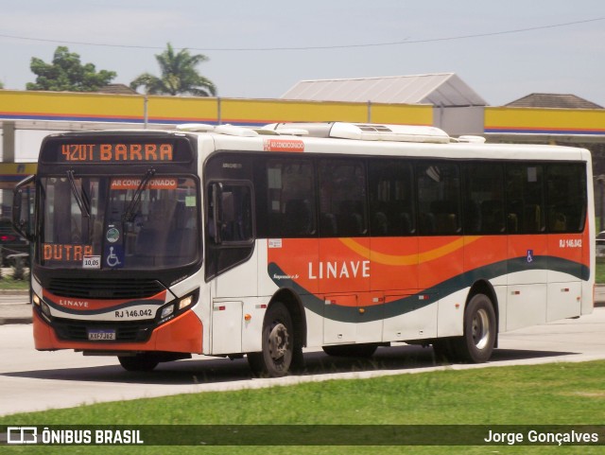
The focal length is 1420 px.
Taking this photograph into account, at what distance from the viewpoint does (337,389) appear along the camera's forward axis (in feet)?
47.9

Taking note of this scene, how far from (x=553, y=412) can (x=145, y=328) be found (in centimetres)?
511

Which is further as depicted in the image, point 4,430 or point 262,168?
point 262,168

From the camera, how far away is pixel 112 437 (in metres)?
10.9

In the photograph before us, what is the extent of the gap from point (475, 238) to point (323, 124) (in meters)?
2.88

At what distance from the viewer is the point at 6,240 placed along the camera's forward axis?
41.9 m

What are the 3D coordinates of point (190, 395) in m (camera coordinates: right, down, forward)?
(-1.10, 1.65, 13.97)

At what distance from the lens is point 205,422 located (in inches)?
468

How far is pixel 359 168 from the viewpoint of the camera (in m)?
18.6

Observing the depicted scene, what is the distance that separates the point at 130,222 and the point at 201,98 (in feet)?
91.0

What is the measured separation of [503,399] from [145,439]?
4548 millimetres

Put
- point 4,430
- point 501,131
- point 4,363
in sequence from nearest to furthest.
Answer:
point 4,430, point 4,363, point 501,131

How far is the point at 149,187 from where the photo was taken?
16.3 meters

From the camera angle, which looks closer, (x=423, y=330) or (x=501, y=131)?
(x=423, y=330)

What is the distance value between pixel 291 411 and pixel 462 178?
27.0 feet

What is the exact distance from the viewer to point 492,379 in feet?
53.0

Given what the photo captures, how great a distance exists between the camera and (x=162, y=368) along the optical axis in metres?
18.7

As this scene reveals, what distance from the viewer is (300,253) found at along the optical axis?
17.5 meters

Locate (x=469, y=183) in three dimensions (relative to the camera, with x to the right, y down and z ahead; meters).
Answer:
(2.39, -0.62, 20.38)

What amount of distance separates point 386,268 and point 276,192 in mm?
2347

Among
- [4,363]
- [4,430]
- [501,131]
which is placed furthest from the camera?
[501,131]

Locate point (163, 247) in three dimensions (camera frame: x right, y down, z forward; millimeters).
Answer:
(-1576, 224, 16062)

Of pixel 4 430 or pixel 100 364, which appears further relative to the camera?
pixel 100 364
